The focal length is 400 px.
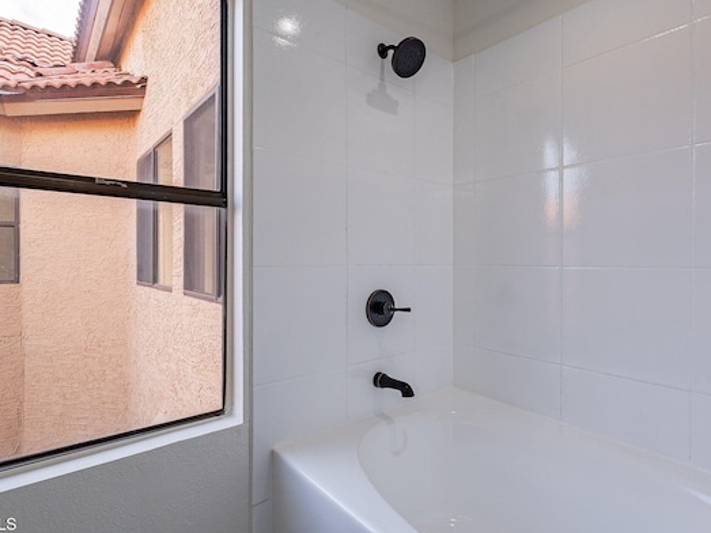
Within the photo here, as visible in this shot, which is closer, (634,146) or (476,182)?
(634,146)

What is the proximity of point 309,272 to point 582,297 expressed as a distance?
997mm

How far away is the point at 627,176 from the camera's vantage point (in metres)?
1.36

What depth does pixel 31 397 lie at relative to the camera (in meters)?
1.02

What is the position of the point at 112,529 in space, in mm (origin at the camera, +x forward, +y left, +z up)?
(1049, 627, -677)

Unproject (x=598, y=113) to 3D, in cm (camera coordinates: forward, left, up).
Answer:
(142, -86, 54)

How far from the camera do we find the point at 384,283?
164 centimetres

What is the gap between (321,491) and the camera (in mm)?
1133

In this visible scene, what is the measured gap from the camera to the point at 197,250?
1278 mm

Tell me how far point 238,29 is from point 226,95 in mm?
207

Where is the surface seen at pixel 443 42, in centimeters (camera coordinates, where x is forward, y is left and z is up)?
(185, -41, 103)

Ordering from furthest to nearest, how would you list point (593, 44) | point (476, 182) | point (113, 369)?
point (476, 182) > point (593, 44) > point (113, 369)

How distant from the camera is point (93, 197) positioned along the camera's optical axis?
1088 mm

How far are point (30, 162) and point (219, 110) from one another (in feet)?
1.75

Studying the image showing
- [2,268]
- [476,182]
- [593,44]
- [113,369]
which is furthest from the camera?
[476,182]

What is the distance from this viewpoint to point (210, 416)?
128 centimetres

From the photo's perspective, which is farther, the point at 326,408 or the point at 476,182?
the point at 476,182

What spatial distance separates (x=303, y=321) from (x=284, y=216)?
0.36 meters

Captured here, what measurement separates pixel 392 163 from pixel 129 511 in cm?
143

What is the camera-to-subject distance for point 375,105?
1.60 m

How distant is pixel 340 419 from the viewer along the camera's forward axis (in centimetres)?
151

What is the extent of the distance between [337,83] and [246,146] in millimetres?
457

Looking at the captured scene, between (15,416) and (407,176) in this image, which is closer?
(15,416)
